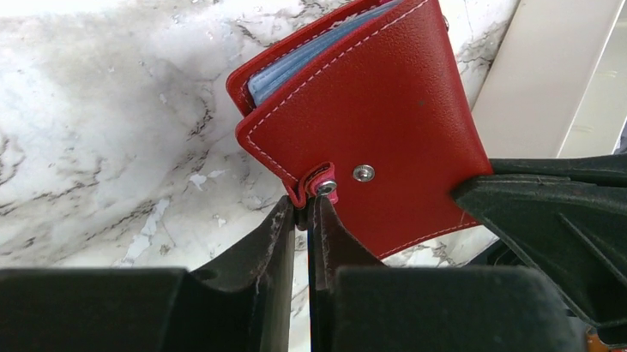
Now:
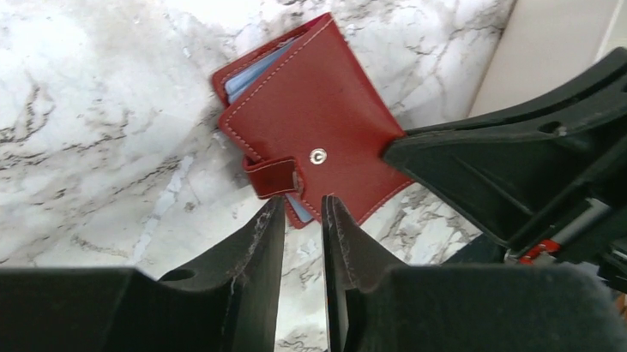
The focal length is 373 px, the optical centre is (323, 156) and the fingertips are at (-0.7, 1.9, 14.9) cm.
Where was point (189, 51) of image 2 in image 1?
[165, 97]
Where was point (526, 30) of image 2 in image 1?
[514, 63]
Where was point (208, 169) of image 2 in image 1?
[185, 211]
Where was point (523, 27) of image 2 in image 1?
[512, 60]
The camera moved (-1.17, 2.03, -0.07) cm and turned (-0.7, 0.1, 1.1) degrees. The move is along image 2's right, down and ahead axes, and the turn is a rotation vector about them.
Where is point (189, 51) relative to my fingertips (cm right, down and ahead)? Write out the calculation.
Same point in image 1: (165, 97)
Lens distortion: small
Without the rotation = (165, 97) rotated by (0.7, -0.1, -1.1) degrees = (163, 95)
Shift in y = 95 − 51 = 44 px
Pixels from centre = 95 − 156 = -61 px
Depth = (focal length × move down − pixels from centre × move ahead) ÷ shift = (373 × 2.03 − (-61) × (-0.07)) ÷ 44 = (757.19 − 4.27) ÷ 44 = 752.92 ÷ 44 = 17.1 cm
Right of the camera = (x − centre x) × depth ÷ focal length = (189 − 323) × 17.1 ÷ 373 = -6.1 cm
Down from the camera = (y − centre y) × depth ÷ focal length = (51 − 156) × 17.1 ÷ 373 = -4.8 cm
Offset = (right, down, depth) − fingertips = (-6.1, -4.8, 17.1) − (-0.7, 1.9, 14.9) = (-5.4, -6.7, 2.2) cm
Between the fingers? no
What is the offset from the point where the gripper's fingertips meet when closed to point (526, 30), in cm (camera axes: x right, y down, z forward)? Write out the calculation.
Same point in image 1: (514, 63)
Lens distortion: small
Without the rotation = (514, 63) rotated by (0.7, -0.1, -1.1) degrees = (512, 55)
Shift in y = 55 − 30 = 25 px
Pixels from centre = 55 − 156 = -101 px
Depth = (focal length × move down − pixels from centre × move ahead) ÷ shift = (373 × 2.03 − (-101) × (-0.07)) ÷ 25 = (757.19 − 7.07) ÷ 25 = 750.12 ÷ 25 = 30.0 cm
Right of the camera ≈ 16.5 cm
Down from the camera ≈ -10.3 cm
Offset = (right, down, depth) − fingertips = (16.5, -10.3, 30.0) − (-0.7, 1.9, 14.9) = (17.2, -12.2, 15.1) cm
Between the fingers? no
